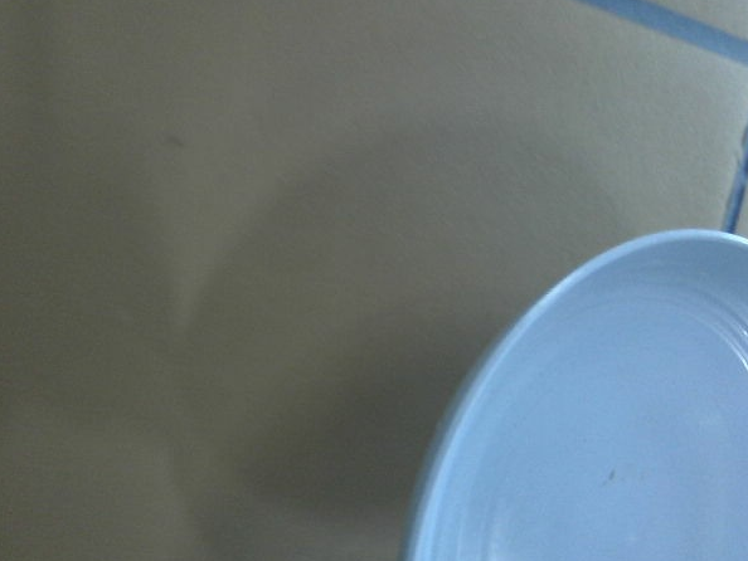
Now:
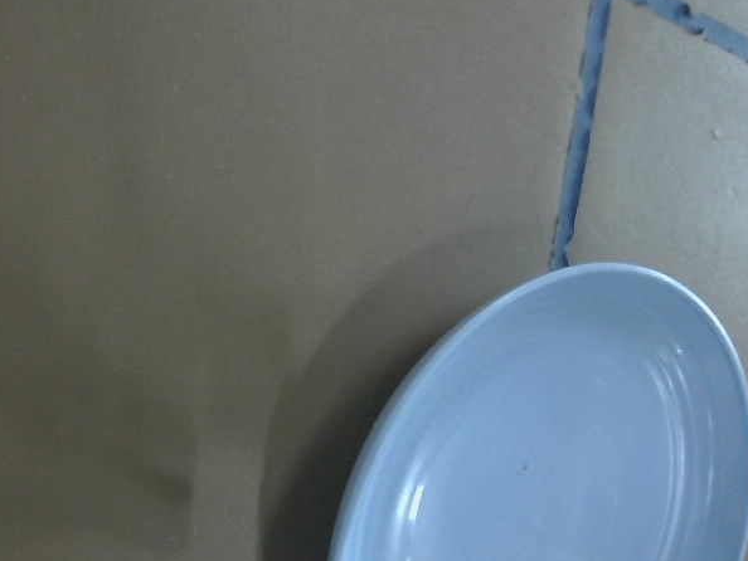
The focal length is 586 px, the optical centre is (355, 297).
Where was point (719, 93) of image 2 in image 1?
out of view
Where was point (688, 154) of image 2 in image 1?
out of view
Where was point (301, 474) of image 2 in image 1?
hidden
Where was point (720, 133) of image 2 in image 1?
out of view
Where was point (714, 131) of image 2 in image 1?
out of view
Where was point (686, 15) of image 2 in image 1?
out of view
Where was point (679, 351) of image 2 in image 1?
out of view
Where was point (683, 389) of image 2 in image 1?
out of view
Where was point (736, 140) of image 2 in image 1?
out of view
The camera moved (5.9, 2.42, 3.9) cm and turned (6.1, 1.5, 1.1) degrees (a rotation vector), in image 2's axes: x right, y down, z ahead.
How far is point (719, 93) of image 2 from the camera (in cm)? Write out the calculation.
Same point in image 1: out of view, so can't triangulate
Depth by eye ≈ 25.5 cm
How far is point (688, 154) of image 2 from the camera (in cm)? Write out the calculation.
Same point in image 1: out of view, so can't triangulate
Depth by eye ≈ 25.0 cm
